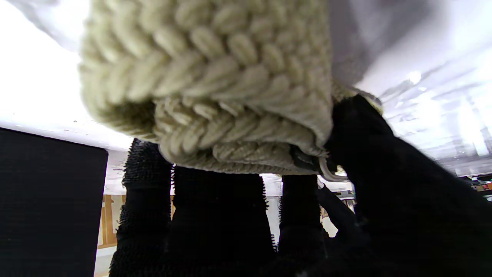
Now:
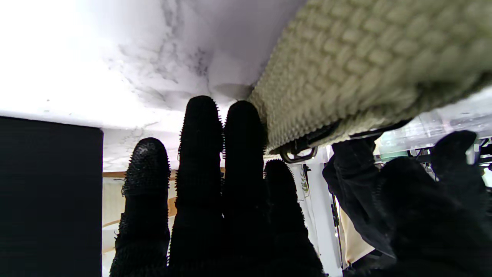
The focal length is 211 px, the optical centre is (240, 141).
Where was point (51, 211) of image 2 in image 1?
[49, 228]
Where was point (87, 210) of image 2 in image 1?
[83, 229]
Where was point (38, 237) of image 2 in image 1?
[33, 254]
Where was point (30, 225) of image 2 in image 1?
[27, 242]
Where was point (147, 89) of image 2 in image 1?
hidden
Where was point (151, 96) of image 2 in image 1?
hidden
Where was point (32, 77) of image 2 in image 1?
[74, 101]
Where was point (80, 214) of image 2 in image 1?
[76, 233]
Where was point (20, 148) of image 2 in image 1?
[29, 163]
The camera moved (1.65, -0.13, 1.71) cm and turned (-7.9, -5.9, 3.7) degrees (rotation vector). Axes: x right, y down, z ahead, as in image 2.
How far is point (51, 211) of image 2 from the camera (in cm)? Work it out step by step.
Match in image 1: (49, 228)
Lens distortion: small
With the camera's turn undone = (49, 228) rotated by (7.9, 5.9, -3.7) degrees = (97, 200)
Disparity in x = 97 − 51 = 46 px
Pixels from centre = 97 − 240 = -143 px
Depth = (focal length × move right − pixels from centre × move ahead) ÷ disparity = (211 × 1.65 − (-143) × 1.71) ÷ 46 = (348.15 − (-244.53)) ÷ 46 = 592.68 ÷ 46 = 12.9 cm
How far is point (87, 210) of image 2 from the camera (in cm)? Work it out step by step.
Match in image 1: (83, 229)
Lens distortion: small
With the camera's turn undone = (83, 229) rotated by (7.9, 5.9, -3.7) degrees = (125, 200)
Disparity in x = 125 − 87 = 38 px
Pixels from centre = 125 − 240 = -115 px
Depth = (focal length × move right − pixels from centre × move ahead) ÷ disparity = (211 × 1.65 − (-115) × 1.71) ÷ 38 = (348.15 − (-196.65)) ÷ 38 = 544.8 ÷ 38 = 14.3 cm
